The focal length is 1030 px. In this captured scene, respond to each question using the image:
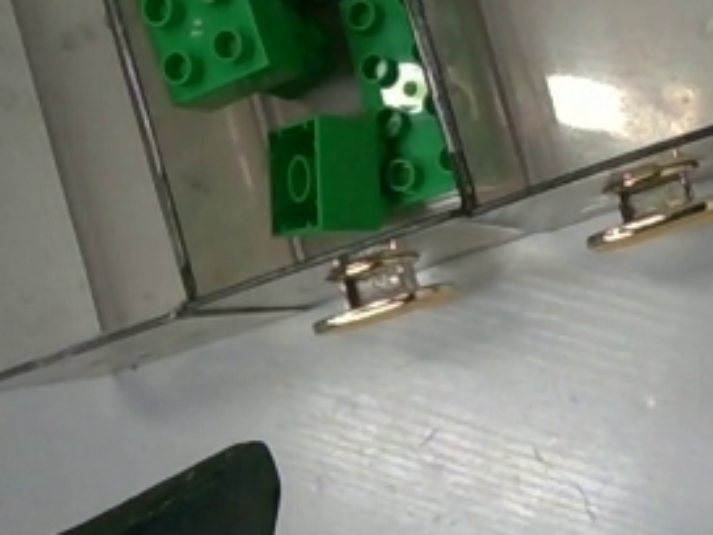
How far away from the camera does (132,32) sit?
0.29 metres

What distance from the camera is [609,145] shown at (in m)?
0.29

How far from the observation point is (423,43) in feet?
0.83

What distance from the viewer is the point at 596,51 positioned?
0.961ft

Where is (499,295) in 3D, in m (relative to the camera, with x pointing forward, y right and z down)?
(0.306, 0.043, 0.008)

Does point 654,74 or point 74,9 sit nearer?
point 654,74

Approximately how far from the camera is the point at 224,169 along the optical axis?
0.31 meters

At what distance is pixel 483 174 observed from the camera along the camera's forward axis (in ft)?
0.85

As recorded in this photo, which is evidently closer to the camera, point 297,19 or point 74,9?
point 297,19

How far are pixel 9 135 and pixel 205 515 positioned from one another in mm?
283

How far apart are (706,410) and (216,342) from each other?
6.27 inches

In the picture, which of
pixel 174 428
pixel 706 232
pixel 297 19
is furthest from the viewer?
pixel 174 428

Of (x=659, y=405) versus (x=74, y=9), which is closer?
(x=659, y=405)

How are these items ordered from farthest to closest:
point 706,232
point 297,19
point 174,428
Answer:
point 174,428, point 297,19, point 706,232

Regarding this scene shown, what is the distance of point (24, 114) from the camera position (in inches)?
14.97

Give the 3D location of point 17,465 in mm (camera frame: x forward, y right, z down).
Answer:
(383, -116, 70)

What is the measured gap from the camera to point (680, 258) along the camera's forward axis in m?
0.28

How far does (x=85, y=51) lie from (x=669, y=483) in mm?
237

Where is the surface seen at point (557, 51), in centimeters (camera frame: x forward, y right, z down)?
(29.8, 5.8, -6.3)

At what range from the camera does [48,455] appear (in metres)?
0.38

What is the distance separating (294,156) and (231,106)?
0.03 metres

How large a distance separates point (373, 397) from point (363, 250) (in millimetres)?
77

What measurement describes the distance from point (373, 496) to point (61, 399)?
11.9 cm
